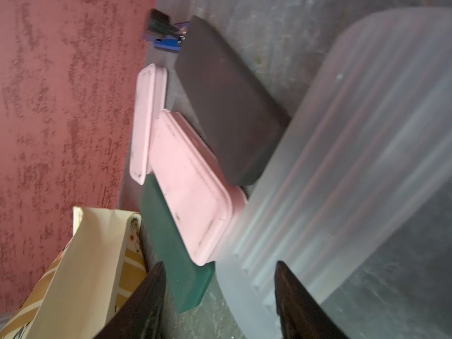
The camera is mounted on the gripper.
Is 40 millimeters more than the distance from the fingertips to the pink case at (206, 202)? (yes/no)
No
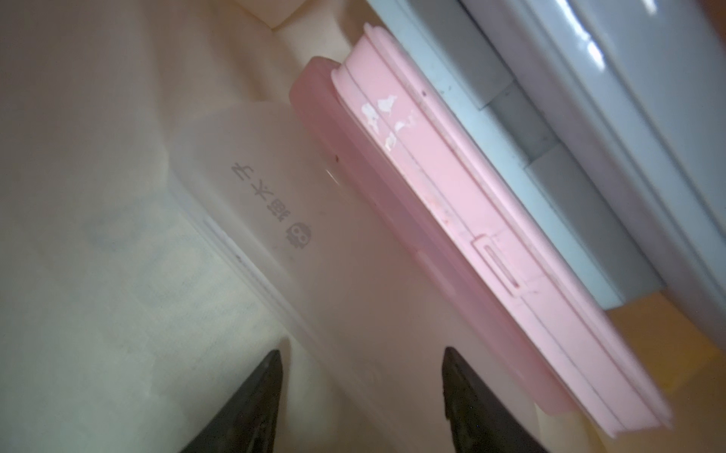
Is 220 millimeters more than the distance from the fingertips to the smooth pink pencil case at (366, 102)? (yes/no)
Yes
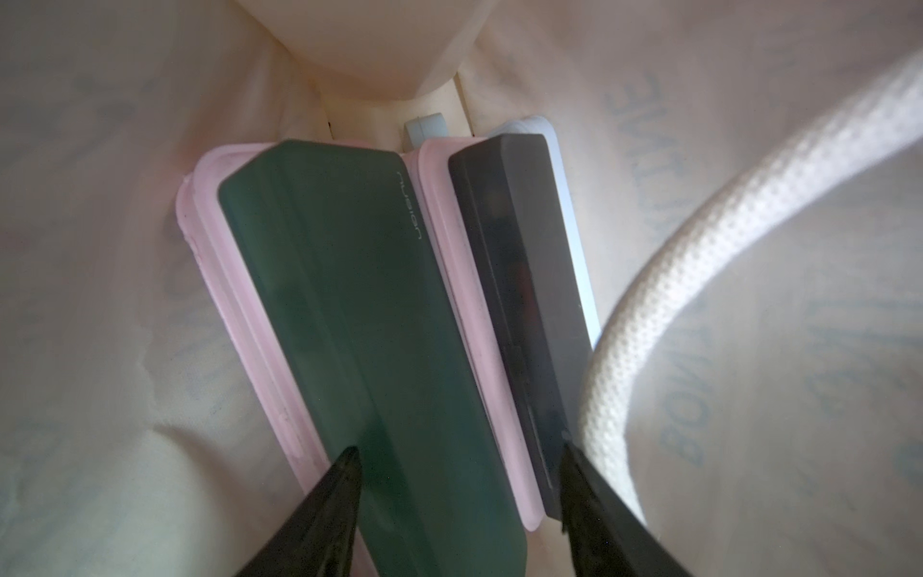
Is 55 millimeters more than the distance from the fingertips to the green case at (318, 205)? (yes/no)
No
